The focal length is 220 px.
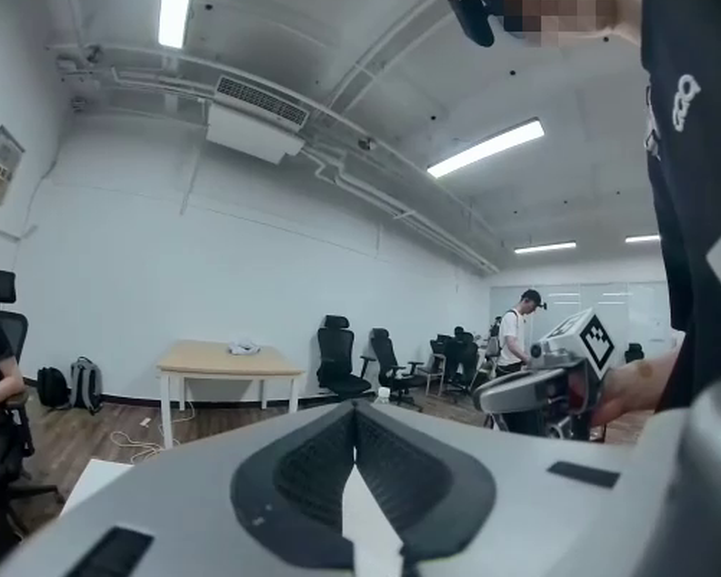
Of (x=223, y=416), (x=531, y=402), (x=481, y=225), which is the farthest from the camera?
(x=481, y=225)

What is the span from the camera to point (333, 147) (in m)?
2.222

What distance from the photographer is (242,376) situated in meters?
1.252

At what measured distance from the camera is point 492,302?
16.962 ft

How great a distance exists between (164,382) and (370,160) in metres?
3.123

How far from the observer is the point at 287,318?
2444 mm

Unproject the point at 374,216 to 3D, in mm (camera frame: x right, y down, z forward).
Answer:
(232, -1141, 3347)

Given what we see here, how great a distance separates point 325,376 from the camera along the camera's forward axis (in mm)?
2383

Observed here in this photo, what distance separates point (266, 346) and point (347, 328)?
3.641ft

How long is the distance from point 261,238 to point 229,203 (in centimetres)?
53.5

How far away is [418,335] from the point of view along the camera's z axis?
380.6 cm

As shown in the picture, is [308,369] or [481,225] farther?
[481,225]

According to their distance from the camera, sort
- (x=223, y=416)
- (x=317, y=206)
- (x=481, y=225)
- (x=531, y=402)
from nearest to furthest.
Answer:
(x=531, y=402), (x=223, y=416), (x=317, y=206), (x=481, y=225)

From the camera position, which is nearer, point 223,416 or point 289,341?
point 223,416

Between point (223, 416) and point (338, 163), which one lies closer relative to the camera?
point (223, 416)

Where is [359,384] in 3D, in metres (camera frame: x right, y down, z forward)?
(-0.009, 1.101, 2.329)

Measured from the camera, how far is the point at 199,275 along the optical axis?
189.3 cm

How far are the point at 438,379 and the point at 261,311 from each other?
3248 mm

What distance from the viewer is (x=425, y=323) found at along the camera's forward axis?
12.987ft

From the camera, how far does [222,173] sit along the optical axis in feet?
6.693

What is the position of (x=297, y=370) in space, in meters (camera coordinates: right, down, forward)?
(-0.478, 0.624, 1.531)

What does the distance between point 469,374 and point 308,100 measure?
3936 mm

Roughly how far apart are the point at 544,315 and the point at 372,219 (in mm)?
4414
